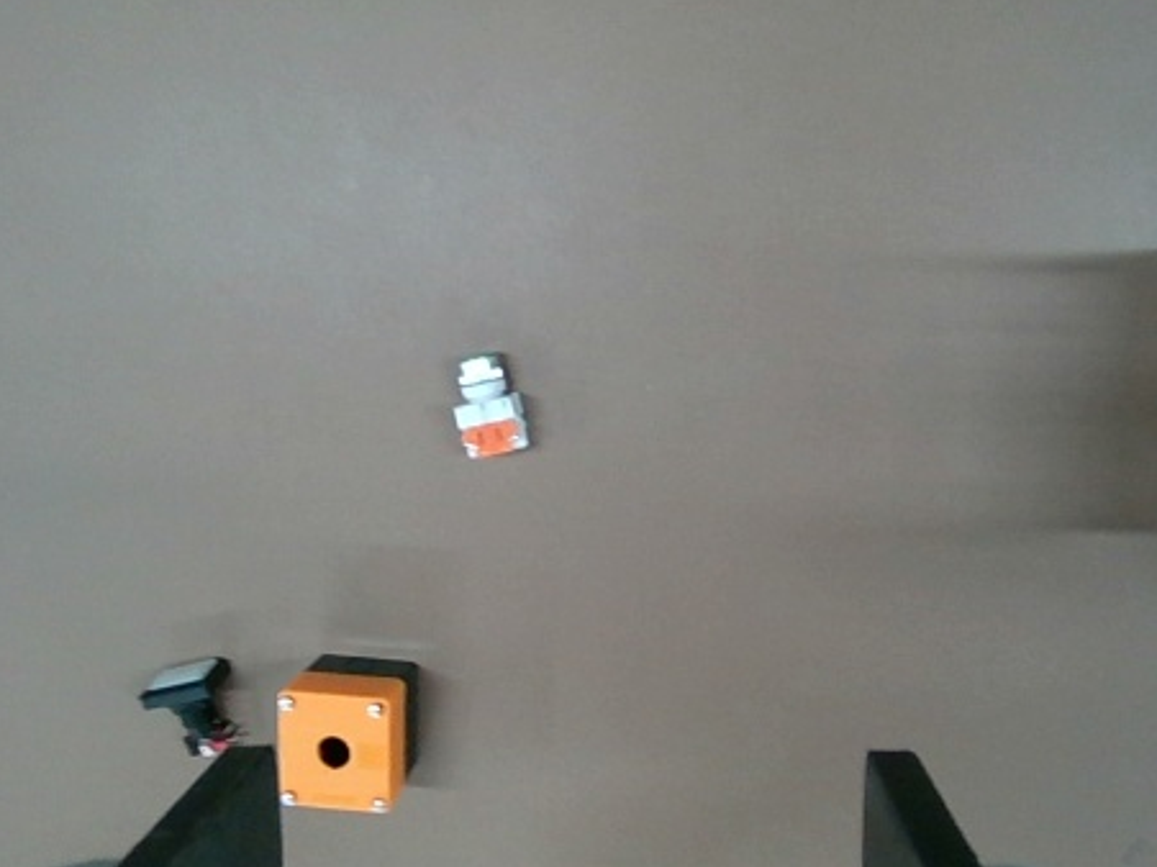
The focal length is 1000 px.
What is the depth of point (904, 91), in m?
0.59
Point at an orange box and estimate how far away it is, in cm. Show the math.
Position in the image: (350, 704)
Edge pixels: (341, 810), (350, 656)
Apparent size = sqrt((350 - 341)^2 + (810 - 656)^2) = 154 px
True size ≈ 9.8 cm
Distance from the camera = focal length * true size / apparent size = 1000 * 9.8 / 154 = 63.6 cm
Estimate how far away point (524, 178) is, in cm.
62.0
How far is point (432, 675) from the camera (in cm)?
67.5
